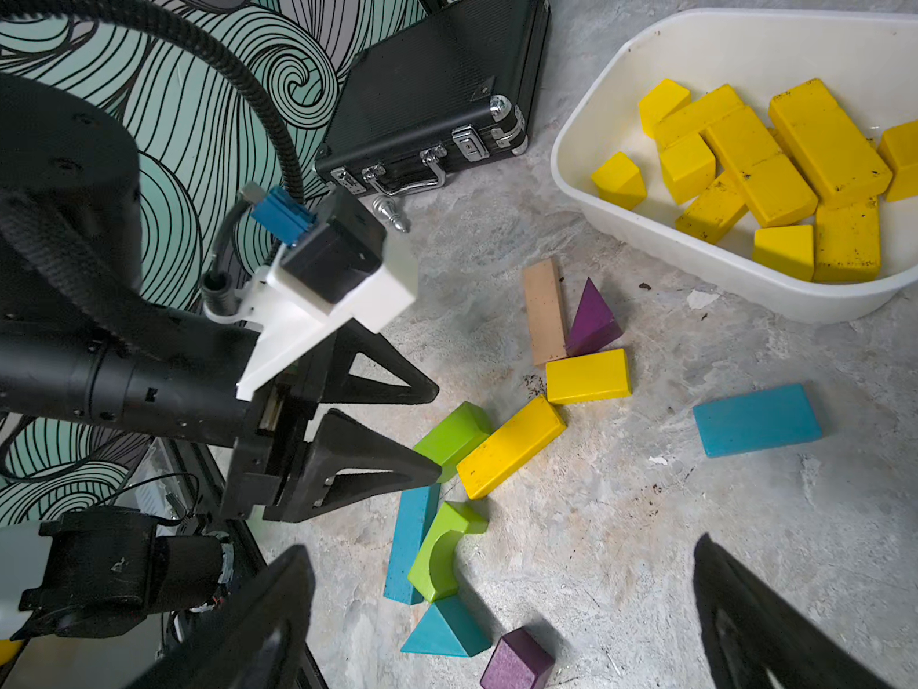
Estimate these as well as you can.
Question: A point one quarter of the way from the blue block at (x=767, y=419) toward the yellow block at (x=535, y=426) lies on which side of the blue block at (x=767, y=419), left or right?
Answer: Left

Question: If a robot told to pick up whichever of the blue block at (x=767, y=419) or the yellow block at (x=535, y=426) is on the left grabbed the wrong one, which did it grab?
Answer: The blue block

